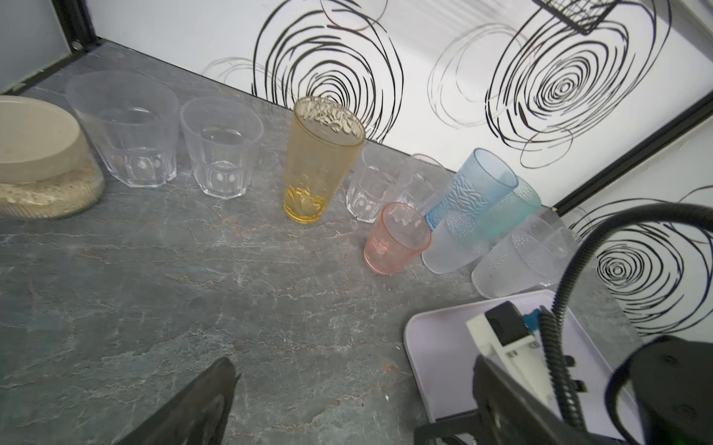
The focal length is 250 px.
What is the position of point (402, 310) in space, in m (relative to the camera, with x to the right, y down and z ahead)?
(0.066, 0.108, 0.340)

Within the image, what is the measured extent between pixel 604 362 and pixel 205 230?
2.156 feet

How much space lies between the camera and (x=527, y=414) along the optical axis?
2.58 inches

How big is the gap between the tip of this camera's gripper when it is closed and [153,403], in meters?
0.21

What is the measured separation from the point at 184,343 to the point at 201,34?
50.4 cm

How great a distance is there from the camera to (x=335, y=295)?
314 millimetres

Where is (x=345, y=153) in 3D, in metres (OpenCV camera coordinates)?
(-0.009, -0.072, 0.267)

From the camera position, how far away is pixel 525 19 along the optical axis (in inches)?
18.00

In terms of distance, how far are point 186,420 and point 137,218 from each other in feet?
0.95

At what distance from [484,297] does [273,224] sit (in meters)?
0.36

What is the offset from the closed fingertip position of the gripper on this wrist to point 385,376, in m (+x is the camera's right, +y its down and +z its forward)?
(0.036, 0.107, 0.187)

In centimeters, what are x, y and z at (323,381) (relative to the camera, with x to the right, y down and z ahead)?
(-3.1, 14.8, 25.4)

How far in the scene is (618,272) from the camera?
2.107 ft

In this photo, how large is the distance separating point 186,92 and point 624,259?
40.89 inches

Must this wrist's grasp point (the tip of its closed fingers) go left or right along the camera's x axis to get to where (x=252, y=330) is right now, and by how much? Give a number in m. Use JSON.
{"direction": "left", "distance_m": 0.103}

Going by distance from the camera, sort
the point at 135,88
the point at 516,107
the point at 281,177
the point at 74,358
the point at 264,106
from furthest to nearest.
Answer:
the point at 516,107 → the point at 264,106 → the point at 281,177 → the point at 135,88 → the point at 74,358

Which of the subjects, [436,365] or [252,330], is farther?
[436,365]

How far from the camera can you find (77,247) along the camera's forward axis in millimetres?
238

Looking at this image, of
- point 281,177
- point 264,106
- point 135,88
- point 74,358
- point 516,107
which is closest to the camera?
point 74,358

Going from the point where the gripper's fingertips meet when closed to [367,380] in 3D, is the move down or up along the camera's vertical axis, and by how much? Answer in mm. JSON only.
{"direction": "down", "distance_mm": 106}

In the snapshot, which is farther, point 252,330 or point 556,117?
point 556,117

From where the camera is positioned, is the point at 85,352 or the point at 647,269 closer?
the point at 85,352

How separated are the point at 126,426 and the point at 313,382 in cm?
14.6

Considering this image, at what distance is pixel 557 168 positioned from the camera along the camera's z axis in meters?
0.69

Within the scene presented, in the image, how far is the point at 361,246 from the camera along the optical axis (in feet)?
1.24

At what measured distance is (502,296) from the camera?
0.42 m

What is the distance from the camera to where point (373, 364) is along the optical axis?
0.930 feet
